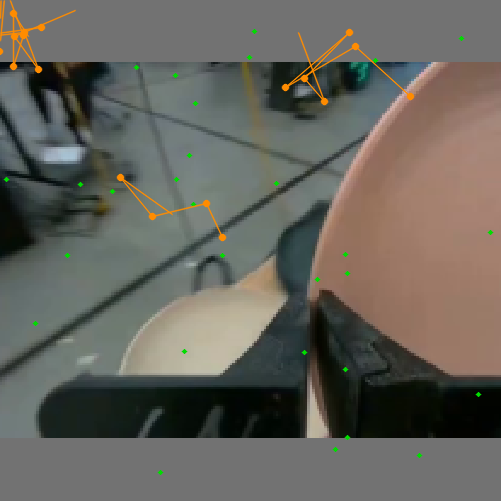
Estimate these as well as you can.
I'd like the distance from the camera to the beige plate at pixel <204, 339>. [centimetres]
36 cm
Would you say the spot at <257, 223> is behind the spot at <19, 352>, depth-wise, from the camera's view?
Yes
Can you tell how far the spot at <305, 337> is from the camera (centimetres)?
7 cm
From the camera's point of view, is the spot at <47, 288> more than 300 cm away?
No
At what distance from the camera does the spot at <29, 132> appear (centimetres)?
258 cm
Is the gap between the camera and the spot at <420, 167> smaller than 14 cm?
Yes
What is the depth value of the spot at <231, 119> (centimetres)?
363 cm
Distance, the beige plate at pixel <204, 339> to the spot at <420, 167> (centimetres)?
29 cm
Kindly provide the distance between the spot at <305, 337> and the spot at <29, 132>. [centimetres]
310 cm
